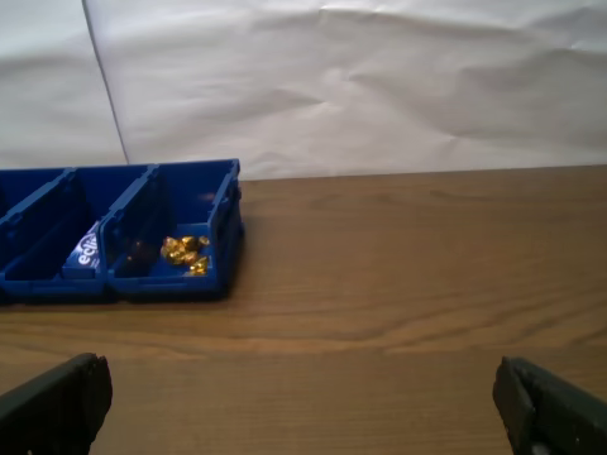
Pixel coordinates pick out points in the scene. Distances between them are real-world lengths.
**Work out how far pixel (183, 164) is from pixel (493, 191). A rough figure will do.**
Approx. 15 inches

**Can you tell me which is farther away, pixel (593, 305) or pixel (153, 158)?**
Pixel (153, 158)

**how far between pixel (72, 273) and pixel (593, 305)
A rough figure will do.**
Approx. 18 inches

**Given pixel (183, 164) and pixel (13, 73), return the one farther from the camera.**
Pixel (13, 73)

